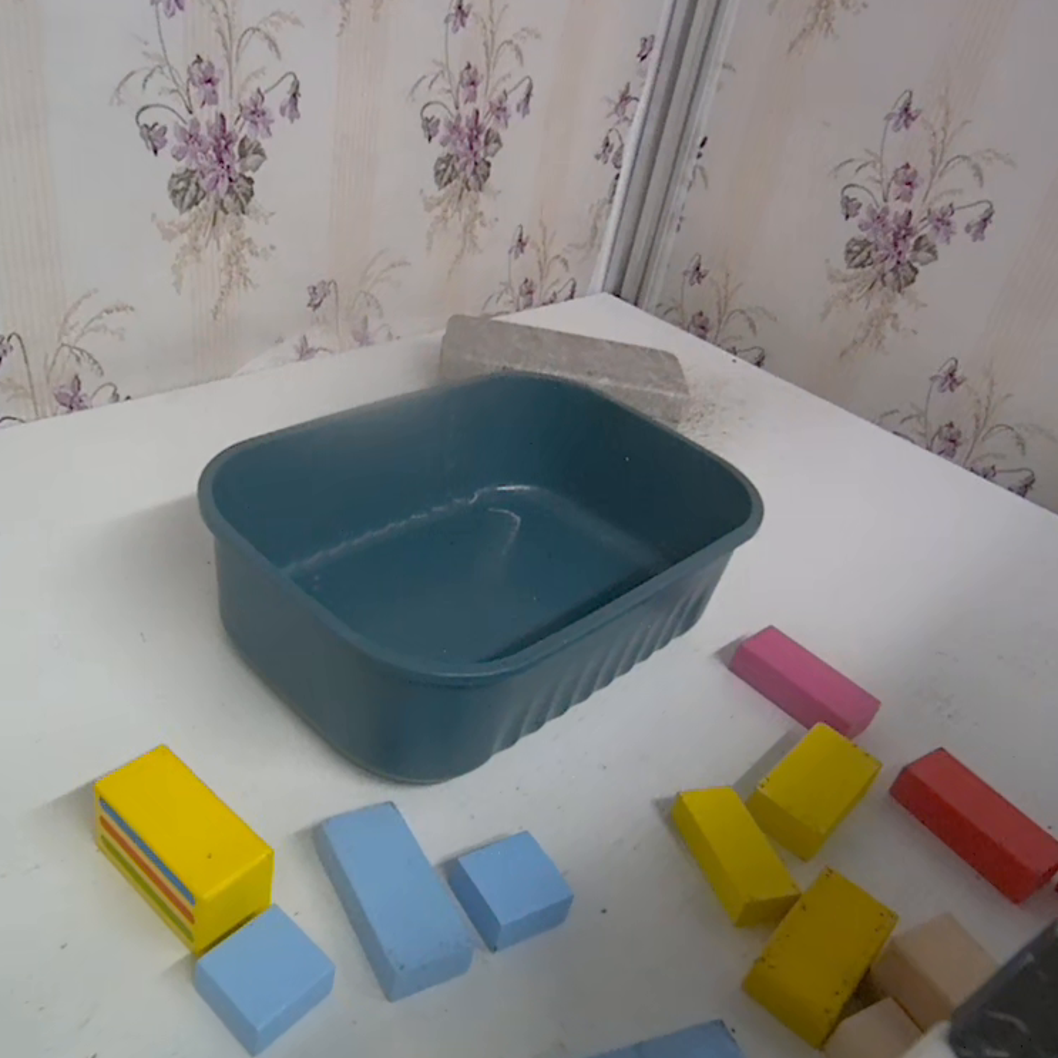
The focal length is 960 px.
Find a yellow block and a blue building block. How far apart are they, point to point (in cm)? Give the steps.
Yellow block: at (178, 842), depth ≈ 29.4 cm
Blue building block: at (415, 937), depth ≈ 29.9 cm
Difference across the image ≈ 7.8 cm
Depth difference = 29.9 − 29.4 = 0.5 cm
Straight-line distance = √(difference across the image² + depth difference²) = √(7.8² + 0.5²) = 7.8 cm
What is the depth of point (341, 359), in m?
0.649
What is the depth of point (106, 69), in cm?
49.4
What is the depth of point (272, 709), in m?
0.385
